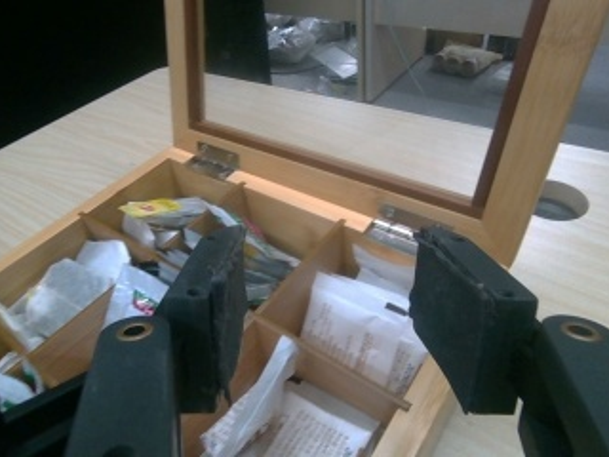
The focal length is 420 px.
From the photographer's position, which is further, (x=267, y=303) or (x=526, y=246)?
(x=526, y=246)

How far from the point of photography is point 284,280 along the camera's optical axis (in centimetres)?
18.8

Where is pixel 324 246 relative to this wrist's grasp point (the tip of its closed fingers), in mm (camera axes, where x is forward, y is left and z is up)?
(92, -4, -2)

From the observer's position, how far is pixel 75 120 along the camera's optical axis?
1.646ft

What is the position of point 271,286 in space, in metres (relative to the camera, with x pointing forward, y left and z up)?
(0.181, 0.015, -0.025)

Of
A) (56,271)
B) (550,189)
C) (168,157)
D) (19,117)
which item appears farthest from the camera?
(19,117)

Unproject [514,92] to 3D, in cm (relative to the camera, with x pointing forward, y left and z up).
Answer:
(16.1, -8.1, 5.2)

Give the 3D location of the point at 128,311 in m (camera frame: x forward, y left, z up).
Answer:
(0.192, 0.083, -0.039)

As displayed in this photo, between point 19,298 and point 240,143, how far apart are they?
0.152 m

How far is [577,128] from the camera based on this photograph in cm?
145.7

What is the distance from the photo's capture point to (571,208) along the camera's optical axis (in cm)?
32.6

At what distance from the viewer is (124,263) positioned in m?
0.196

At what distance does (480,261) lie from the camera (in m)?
0.081

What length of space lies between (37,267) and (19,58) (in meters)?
0.766

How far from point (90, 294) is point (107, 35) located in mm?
947

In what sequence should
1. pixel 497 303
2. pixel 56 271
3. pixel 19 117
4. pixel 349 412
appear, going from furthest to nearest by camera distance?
pixel 19 117 > pixel 56 271 > pixel 349 412 > pixel 497 303

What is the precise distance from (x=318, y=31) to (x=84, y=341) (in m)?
2.144

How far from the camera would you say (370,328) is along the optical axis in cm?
18.8

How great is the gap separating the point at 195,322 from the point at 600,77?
2.121m

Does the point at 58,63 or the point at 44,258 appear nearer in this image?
the point at 44,258

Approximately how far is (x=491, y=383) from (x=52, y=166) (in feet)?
1.556

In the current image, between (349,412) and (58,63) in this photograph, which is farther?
(58,63)

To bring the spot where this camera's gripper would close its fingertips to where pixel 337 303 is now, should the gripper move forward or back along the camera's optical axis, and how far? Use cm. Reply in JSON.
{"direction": "forward", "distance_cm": 8.4}

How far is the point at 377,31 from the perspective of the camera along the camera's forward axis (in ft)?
4.890

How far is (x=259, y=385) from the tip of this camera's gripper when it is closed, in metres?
0.062

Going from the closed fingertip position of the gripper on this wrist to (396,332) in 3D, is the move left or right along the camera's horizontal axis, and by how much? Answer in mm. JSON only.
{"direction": "right", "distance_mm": 35}

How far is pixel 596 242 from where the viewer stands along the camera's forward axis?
11.17 inches
